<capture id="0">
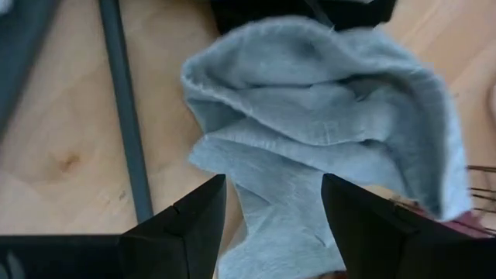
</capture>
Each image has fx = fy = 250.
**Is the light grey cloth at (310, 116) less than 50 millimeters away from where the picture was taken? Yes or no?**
no

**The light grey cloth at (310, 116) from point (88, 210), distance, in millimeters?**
129

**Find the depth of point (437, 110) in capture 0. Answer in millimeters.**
114

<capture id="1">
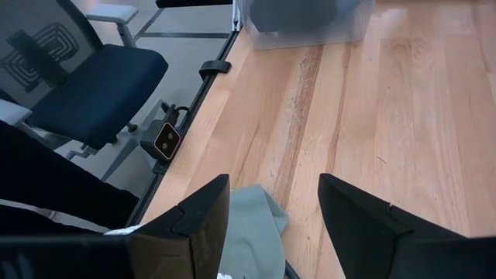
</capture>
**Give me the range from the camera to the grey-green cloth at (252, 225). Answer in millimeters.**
279

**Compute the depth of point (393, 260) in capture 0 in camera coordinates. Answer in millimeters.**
60

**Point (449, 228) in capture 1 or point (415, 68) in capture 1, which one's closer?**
point (449, 228) in capture 1

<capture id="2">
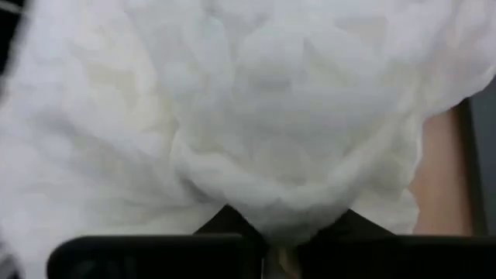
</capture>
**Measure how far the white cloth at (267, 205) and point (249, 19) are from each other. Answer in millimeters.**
70

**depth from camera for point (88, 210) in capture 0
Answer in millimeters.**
133

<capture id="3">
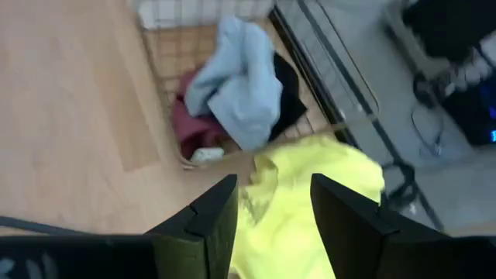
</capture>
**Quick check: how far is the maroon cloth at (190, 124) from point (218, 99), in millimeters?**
47

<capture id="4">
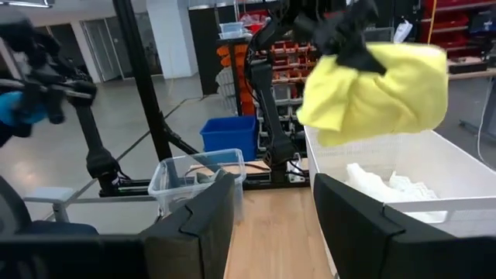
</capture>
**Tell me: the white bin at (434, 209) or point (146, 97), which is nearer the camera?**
white bin at (434, 209)

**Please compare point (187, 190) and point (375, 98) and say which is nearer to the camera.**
point (375, 98)

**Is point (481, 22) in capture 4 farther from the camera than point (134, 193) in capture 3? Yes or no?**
yes

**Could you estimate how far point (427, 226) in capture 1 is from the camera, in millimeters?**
60

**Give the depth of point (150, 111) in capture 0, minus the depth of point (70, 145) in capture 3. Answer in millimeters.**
-187

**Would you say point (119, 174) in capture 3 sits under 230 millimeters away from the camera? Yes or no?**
no

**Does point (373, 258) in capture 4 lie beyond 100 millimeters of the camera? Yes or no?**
no

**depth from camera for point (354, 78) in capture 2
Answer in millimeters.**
90

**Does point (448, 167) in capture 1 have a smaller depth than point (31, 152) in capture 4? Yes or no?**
yes

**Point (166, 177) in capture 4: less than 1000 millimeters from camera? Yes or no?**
yes

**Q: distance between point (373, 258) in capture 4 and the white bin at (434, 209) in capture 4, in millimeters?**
433

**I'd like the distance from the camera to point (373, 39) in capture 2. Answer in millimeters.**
93

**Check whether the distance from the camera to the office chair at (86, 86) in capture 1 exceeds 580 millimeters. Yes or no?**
yes

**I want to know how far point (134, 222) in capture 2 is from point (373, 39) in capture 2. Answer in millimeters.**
123

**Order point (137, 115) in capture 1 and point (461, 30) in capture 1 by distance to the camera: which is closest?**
point (461, 30) in capture 1

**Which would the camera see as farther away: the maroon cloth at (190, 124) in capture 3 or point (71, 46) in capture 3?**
point (71, 46) in capture 3

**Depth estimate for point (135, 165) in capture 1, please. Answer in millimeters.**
1415

